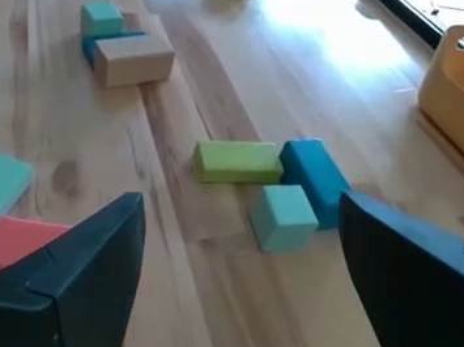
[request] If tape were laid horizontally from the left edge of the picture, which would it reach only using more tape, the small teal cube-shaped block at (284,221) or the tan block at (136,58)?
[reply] the small teal cube-shaped block
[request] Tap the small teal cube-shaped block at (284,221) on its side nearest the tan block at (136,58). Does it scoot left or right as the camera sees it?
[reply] right
